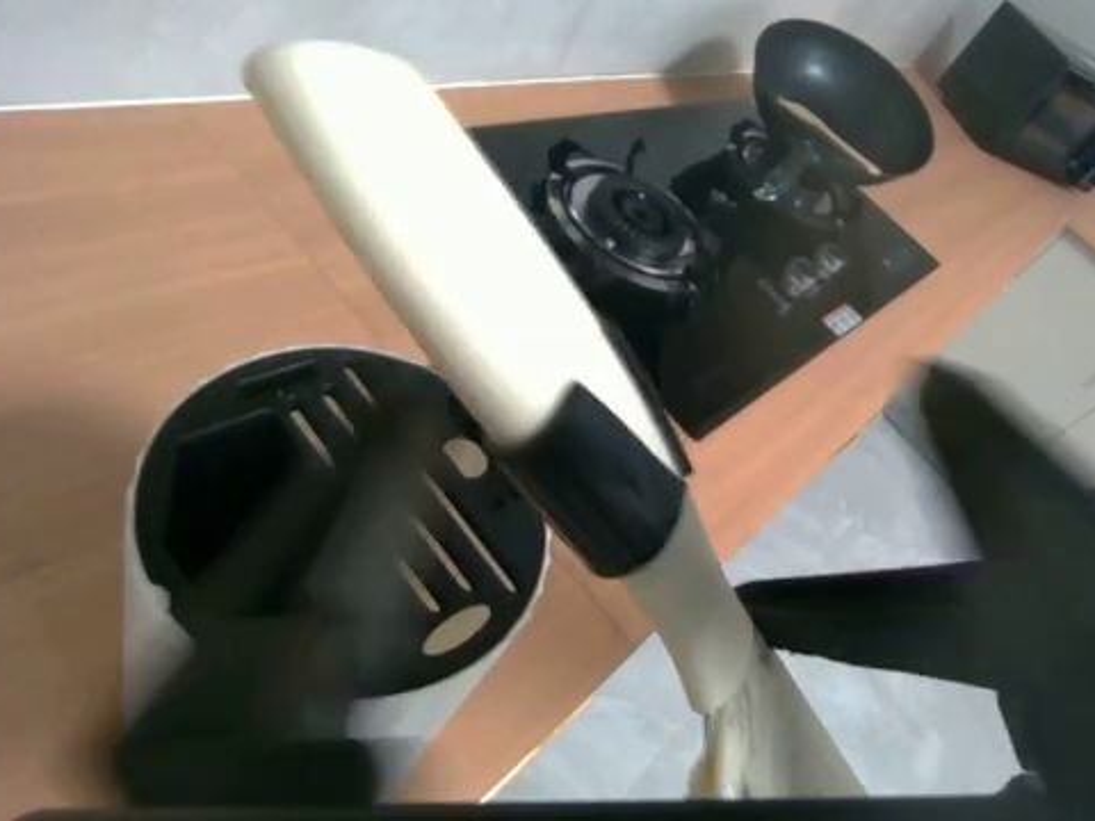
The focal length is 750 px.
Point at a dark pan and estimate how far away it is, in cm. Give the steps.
Position in the image: (845, 92)
Opposite edges: (755, 54), (931, 151)
Span in the image = sqrt((931 - 755)^2 + (151 - 54)^2) = 201 px
Real span: about 26.7 cm
Depth = focal length * real span / span in the image = 750 * 26.7 / 201 = 99.6 cm
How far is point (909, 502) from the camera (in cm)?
209.6
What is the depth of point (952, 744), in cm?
167.0
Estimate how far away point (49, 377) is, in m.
0.439
